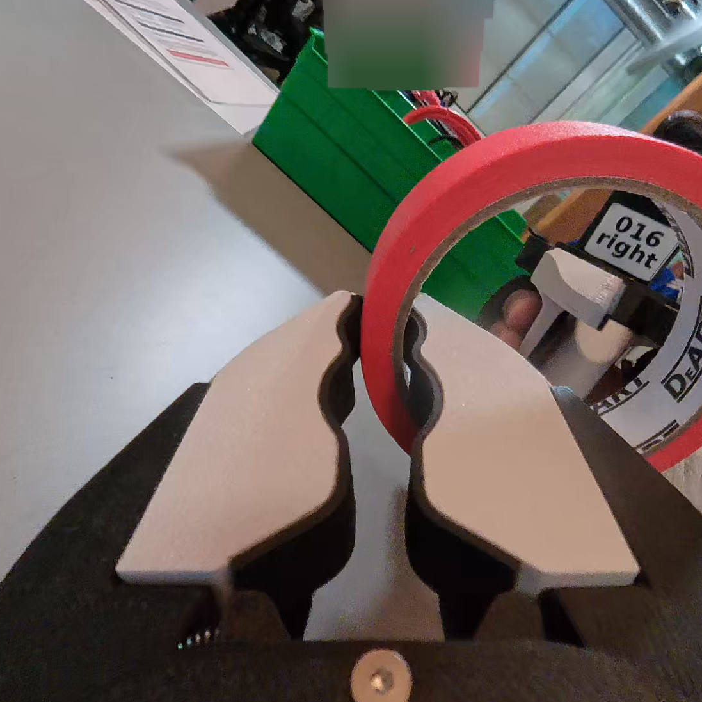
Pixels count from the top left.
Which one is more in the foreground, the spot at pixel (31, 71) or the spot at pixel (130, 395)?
the spot at pixel (130, 395)
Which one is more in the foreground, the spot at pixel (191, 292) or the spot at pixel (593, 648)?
the spot at pixel (593, 648)
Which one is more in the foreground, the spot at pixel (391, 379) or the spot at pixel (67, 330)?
the spot at pixel (391, 379)
